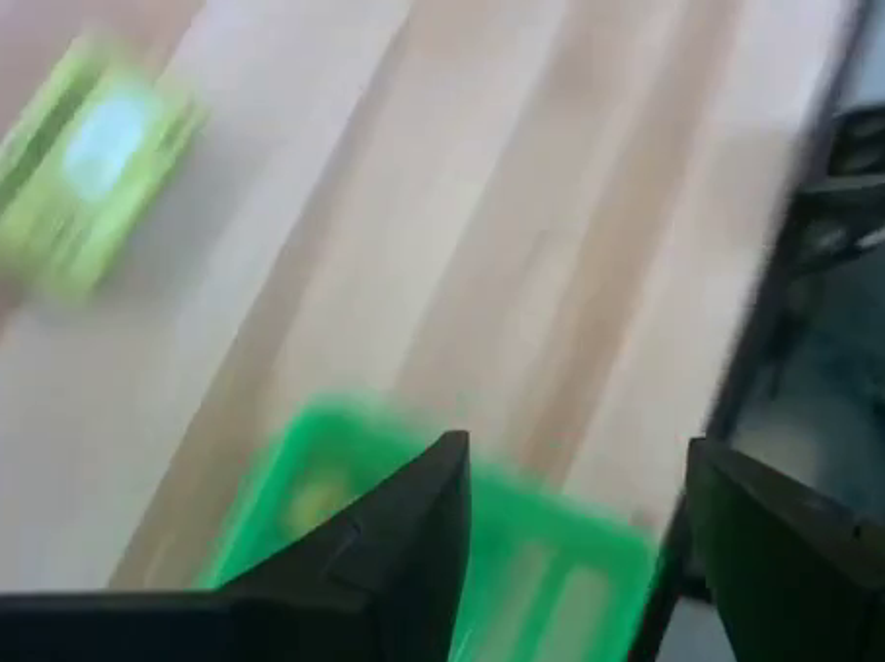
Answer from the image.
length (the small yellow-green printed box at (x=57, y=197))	7.0 cm
